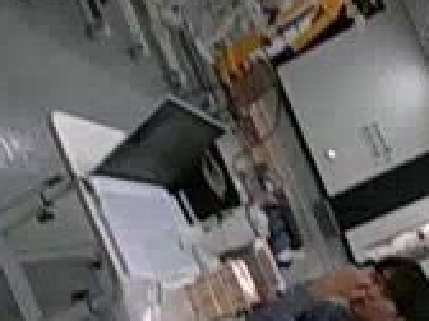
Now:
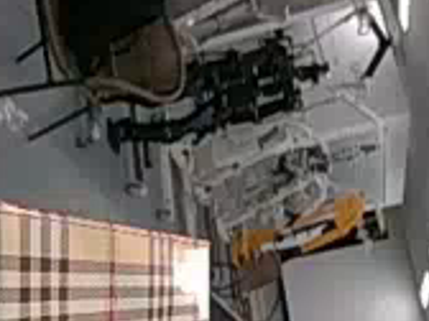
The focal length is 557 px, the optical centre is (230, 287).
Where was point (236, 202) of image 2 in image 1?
[210, 15]
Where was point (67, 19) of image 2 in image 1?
out of view
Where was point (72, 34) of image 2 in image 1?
out of view
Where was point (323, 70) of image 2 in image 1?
out of view
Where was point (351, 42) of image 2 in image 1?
out of view
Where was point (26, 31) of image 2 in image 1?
out of view
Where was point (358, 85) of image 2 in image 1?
out of view
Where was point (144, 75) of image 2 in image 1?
out of view
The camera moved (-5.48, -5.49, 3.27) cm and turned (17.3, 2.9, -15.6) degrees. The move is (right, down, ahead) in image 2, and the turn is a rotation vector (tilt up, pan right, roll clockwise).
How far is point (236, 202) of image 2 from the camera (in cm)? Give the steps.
Same point in image 1: (210, 15)
Lens distortion: small
With the camera's turn undone = (210, 15) rotated by (-17.3, -2.9, 15.6) degrees = (231, 200)
Disparity in x = 231 - 236 = -5 px, too small to triangulate
Depth by eye: about 553.7 cm
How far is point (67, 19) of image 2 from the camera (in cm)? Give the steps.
Same point in image 1: out of view, so can't triangulate
Depth by eye: about 203.4 cm
